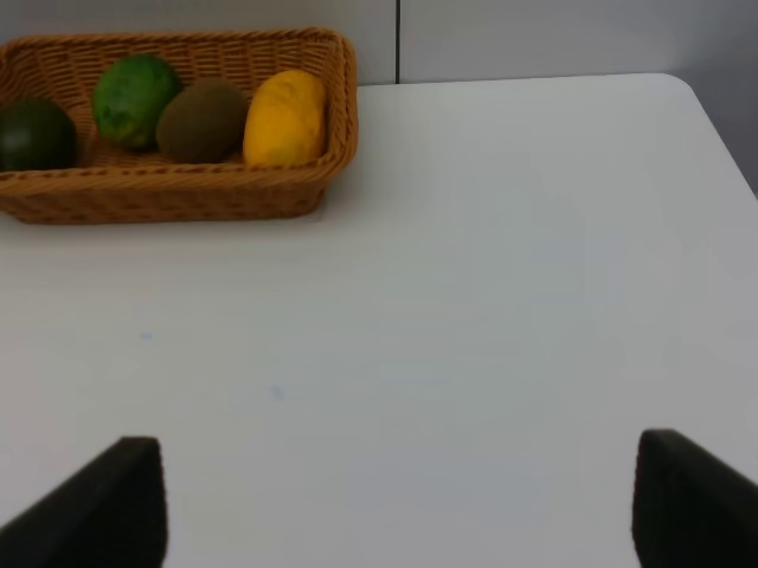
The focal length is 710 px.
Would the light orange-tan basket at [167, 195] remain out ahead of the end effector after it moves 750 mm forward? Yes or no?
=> no
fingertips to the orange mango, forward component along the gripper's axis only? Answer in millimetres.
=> approx. 426 mm
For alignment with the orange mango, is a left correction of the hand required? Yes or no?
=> yes
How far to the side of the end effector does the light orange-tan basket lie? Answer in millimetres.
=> 150 mm left
